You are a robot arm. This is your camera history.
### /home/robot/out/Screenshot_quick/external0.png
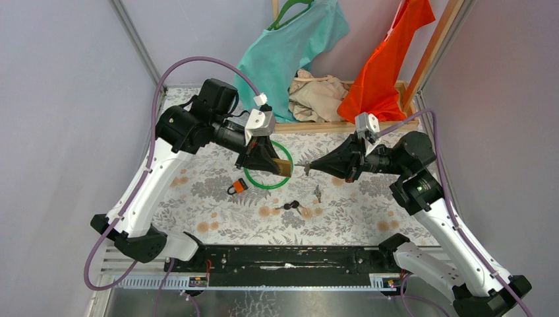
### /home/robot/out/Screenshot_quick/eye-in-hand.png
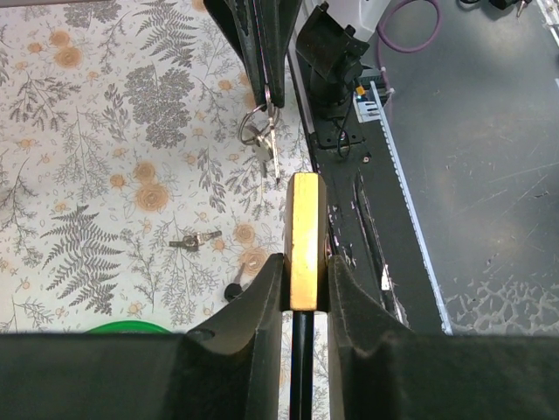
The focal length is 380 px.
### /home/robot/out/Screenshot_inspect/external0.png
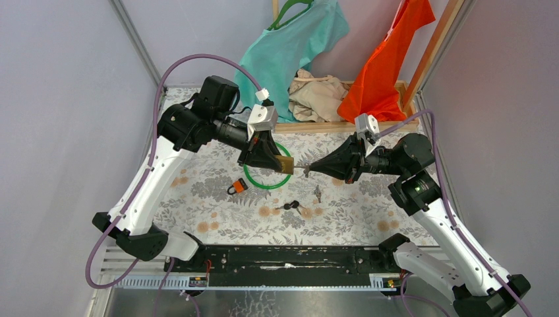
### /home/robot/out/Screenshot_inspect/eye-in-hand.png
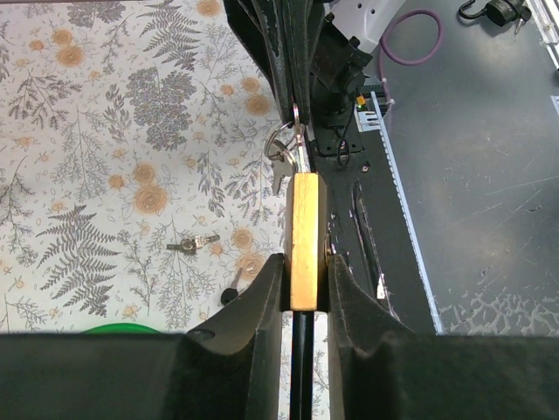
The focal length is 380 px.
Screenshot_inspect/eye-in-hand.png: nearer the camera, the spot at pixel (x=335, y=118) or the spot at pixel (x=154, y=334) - the spot at pixel (x=154, y=334)
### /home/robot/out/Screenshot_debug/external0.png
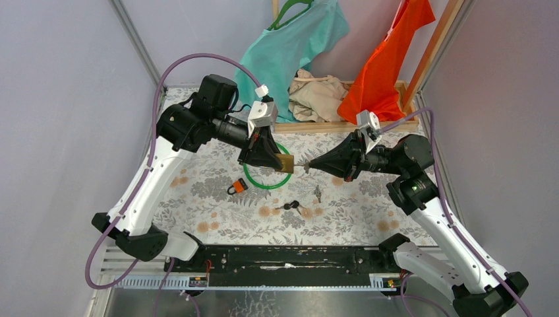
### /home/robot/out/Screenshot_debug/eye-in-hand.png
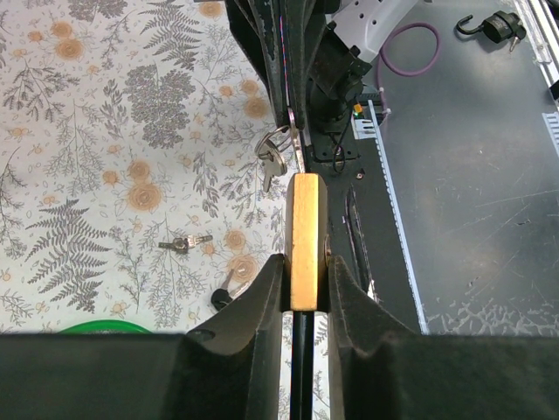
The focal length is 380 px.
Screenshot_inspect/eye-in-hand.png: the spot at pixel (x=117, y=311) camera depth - 49.3cm
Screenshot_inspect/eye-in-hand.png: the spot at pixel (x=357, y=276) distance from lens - 52.1cm
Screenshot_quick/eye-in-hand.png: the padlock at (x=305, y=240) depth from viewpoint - 11.8cm
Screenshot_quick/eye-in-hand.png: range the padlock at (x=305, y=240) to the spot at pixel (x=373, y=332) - 4.8cm
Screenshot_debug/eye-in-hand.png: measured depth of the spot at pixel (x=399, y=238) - 55.2cm
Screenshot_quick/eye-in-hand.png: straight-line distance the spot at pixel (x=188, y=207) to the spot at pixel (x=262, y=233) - 11.1cm
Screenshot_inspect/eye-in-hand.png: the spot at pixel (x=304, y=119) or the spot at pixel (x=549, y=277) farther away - the spot at pixel (x=549, y=277)
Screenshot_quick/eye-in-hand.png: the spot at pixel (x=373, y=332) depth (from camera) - 7.4cm
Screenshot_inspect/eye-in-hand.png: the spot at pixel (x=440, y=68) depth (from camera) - 65.4cm
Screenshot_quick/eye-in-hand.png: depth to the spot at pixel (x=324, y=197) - 12.8cm
